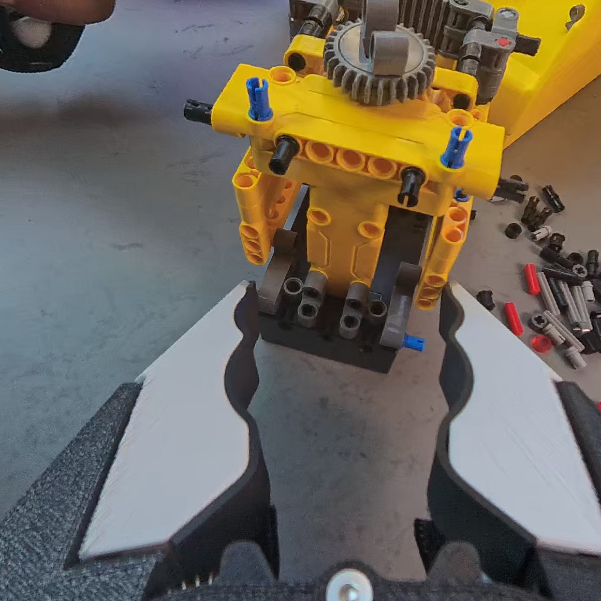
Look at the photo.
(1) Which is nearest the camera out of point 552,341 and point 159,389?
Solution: point 159,389
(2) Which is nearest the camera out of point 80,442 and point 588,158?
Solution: point 80,442
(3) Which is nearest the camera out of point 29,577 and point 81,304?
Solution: point 29,577
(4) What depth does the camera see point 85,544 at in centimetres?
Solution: 6.3
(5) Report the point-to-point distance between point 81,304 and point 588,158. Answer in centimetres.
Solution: 28.2
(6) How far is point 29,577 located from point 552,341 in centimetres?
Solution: 19.4
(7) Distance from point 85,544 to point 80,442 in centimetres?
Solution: 2.2
